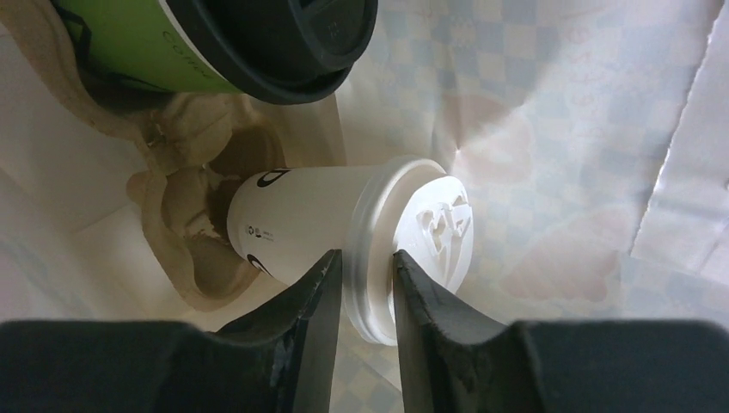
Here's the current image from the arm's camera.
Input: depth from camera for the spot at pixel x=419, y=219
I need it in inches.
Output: 6.5 inches
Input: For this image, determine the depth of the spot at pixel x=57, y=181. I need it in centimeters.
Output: 19.7 centimeters
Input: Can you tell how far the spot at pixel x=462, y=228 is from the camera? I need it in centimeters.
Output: 19.4 centimeters
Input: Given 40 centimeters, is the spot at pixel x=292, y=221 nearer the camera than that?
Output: yep
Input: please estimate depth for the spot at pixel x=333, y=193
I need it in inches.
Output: 6.9 inches
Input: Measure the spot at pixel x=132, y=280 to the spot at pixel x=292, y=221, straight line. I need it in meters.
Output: 0.131 meters
